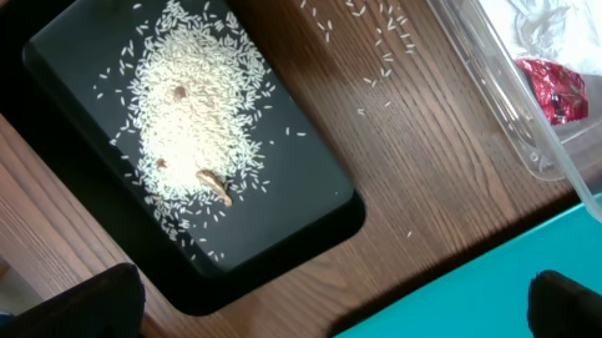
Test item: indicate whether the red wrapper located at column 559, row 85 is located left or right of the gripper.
right
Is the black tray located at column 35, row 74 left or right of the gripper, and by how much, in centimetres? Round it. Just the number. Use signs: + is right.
-24
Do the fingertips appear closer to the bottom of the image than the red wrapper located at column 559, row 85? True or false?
true
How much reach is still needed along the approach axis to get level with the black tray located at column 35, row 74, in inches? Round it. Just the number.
10
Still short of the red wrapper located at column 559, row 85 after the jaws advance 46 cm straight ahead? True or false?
false
